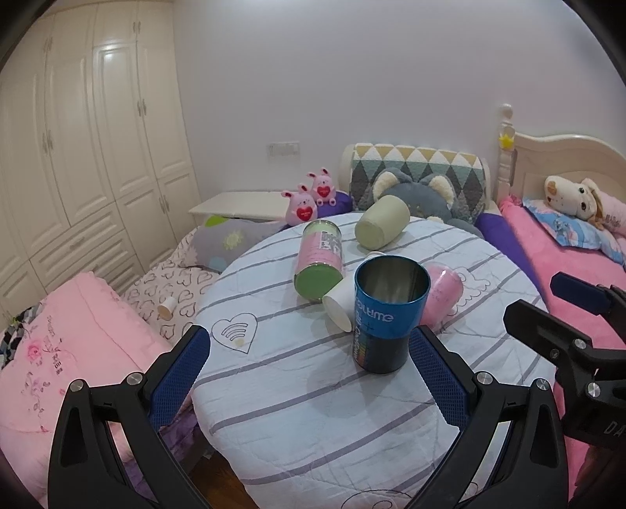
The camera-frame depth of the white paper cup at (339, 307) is 252 mm.
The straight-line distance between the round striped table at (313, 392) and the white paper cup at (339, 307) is 93 mm.
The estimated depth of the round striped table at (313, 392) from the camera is 212 mm.
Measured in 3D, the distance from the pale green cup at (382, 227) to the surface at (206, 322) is 313 mm.
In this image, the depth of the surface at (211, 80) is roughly 1299 mm.
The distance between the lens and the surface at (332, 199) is 1005 mm.
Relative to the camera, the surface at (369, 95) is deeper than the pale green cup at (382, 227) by 620 mm.
